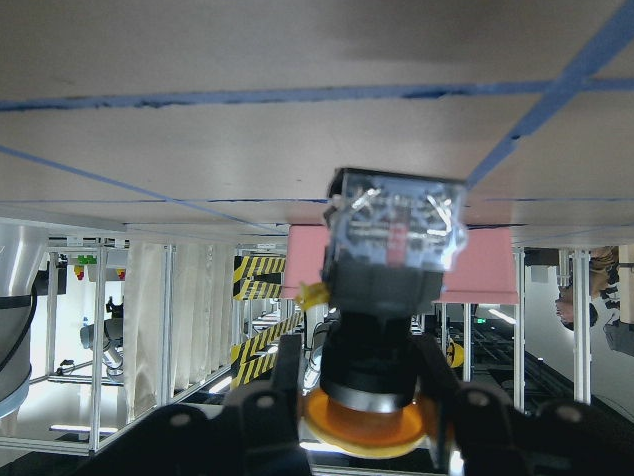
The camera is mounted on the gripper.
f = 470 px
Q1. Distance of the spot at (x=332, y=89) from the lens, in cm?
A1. 14.4 centimetres

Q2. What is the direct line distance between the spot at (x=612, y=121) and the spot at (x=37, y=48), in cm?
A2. 18.6 centimetres

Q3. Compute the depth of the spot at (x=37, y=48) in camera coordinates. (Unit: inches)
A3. 4.8 inches

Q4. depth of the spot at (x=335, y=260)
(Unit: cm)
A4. 12.8 centimetres

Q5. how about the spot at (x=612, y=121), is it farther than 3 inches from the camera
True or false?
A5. true

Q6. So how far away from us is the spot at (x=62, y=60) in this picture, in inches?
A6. 5.0 inches

